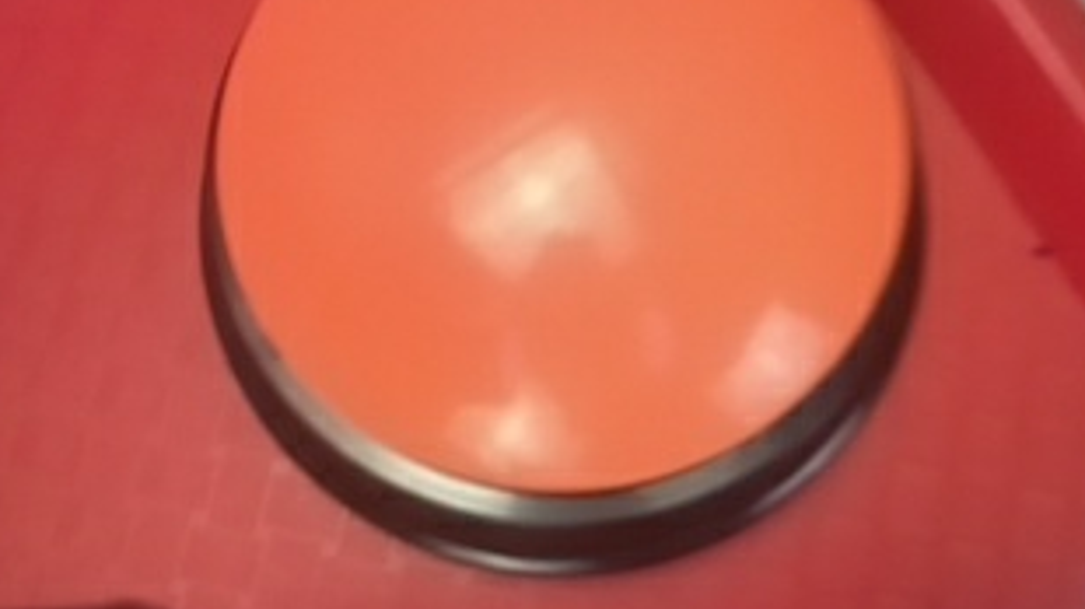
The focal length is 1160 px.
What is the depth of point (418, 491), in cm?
11.5
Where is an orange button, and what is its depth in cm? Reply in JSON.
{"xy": [561, 180], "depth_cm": 11.3}
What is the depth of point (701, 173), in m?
0.115
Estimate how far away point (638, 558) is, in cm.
13.1
